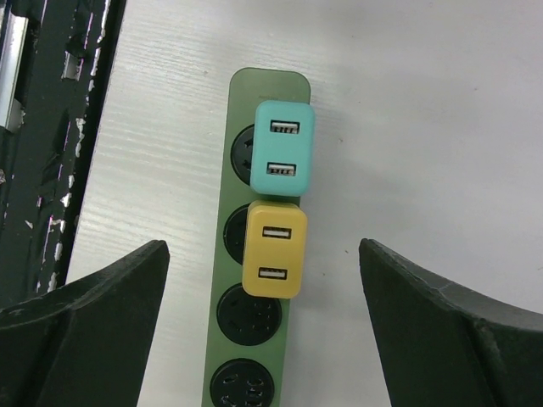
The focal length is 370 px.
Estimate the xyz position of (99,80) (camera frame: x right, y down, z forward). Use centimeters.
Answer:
(-10.9, -7.8, 22.9)

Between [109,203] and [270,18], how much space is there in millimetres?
155

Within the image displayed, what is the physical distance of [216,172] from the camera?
9.16 inches

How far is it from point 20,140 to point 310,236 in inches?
7.64

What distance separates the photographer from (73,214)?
23.3 cm

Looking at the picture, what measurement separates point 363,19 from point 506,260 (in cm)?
17.9

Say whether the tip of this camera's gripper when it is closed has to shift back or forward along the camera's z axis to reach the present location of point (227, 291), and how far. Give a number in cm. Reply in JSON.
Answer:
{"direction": "forward", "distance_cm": 5.5}

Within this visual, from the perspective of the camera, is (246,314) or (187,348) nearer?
(246,314)

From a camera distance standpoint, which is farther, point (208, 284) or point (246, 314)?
point (208, 284)

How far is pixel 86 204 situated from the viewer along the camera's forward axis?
232 mm

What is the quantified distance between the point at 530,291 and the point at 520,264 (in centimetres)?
1.9

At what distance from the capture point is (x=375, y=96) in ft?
0.761

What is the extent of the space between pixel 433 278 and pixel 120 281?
0.086 m

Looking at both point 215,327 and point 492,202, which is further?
point 492,202

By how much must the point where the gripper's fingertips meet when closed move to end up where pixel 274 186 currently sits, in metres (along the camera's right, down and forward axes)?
(0.005, -0.025, 0.007)

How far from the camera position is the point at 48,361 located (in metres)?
0.067

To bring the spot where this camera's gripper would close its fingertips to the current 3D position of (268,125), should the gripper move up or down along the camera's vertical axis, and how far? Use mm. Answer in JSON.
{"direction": "up", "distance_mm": 50}

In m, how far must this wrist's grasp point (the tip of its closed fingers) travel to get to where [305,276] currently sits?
0.095

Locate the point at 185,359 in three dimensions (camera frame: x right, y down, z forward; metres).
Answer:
(-0.056, 0.102, 0.237)

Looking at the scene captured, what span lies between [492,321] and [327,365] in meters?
0.190

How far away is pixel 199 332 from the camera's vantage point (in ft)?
0.777

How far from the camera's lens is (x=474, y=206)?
23.6 cm

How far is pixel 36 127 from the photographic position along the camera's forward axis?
0.229 metres

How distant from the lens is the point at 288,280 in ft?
0.522

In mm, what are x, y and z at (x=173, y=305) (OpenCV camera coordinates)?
(-63, 66, 236)
